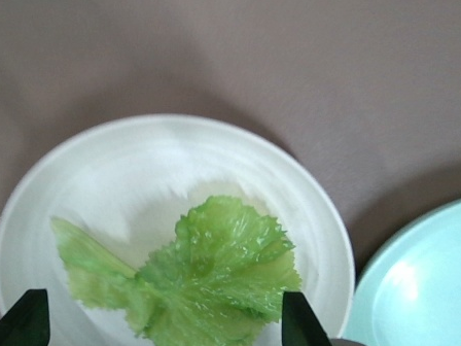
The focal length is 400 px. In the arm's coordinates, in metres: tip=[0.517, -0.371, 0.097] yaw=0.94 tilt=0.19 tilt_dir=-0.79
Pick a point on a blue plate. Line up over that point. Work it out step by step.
Blue plate: at (435, 298)
Spot straight below the gripper: (177, 226)
Offset right in the image ≈ 0.172 m
Offset up in the image ≈ -0.059 m
Image right, in the arm's axes = (cos(yaw), sin(yaw)) = (cos(0.94), sin(0.94)) = (0.590, 0.808)
Image up, in the arm's axes = (-sin(yaw), cos(yaw)) = (-0.808, 0.590)
Move = offset right * image right + offset up * image up = 0.172 * (0.590, 0.808) + (-0.059) * (-0.808, 0.590) = (0.149, 0.104) m
Goal = tip + move = (0.517, -0.371) + (0.149, 0.104) = (0.666, -0.267) m
Distance to move = sqrt(0.149^2 + 0.104^2) = 0.182 m
Already lined up (within 0.02 m)? 0.182 >= 0.02, so no
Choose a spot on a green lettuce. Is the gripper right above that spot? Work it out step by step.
Green lettuce: at (204, 295)
Spot straight below the gripper: (177, 226)
Offset right in the image ≈ 0.016 m
Offset up in the image ≈ -0.053 m
Image right, in the arm's axes = (cos(yaw), sin(yaw)) = (cos(0.94), sin(0.94)) = (0.590, 0.808)
Image up, in the arm's axes = (-sin(yaw), cos(yaw)) = (-0.808, 0.590)
Move = offset right * image right + offset up * image up = 0.016 * (0.590, 0.808) + (-0.053) * (-0.808, 0.590) = (0.052, -0.018) m
Goal = tip + move = (0.517, -0.371) + (0.052, -0.018) = (0.569, -0.389) m
Distance to move = sqrt(0.052^2 + (-0.018)^2) = 0.055 m
Lined up (within 0.02 m)? 0.055 >= 0.02, so no
